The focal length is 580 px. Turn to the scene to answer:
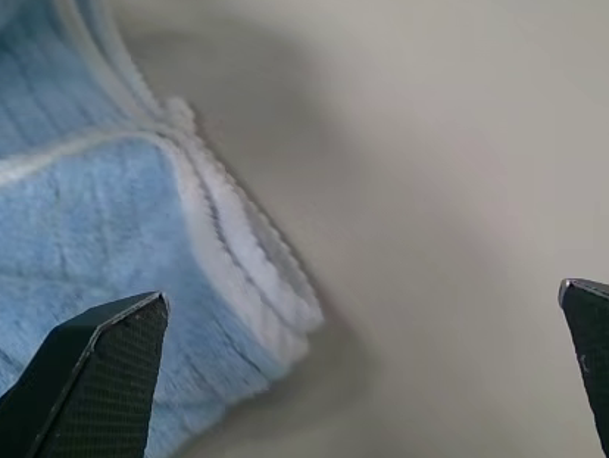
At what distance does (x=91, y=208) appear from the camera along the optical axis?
17.2 cm

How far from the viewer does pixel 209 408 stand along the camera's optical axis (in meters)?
0.141

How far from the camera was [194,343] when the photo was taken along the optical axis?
15.3 centimetres

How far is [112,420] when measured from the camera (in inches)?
2.96

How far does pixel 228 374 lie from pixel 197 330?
15 mm

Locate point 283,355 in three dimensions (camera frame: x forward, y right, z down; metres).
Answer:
(0.155, -0.006, 0.034)

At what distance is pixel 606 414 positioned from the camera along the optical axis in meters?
0.085

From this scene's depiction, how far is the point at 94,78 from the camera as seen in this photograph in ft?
0.741

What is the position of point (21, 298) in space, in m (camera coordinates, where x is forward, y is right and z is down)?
(0.149, -0.073, 0.018)

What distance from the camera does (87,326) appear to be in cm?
7.7

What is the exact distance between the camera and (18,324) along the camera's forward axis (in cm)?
14.3

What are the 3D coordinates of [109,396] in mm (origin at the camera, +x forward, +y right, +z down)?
(75, -25, 22)

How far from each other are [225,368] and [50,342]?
0.260 ft

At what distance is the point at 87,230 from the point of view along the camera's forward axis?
168 mm
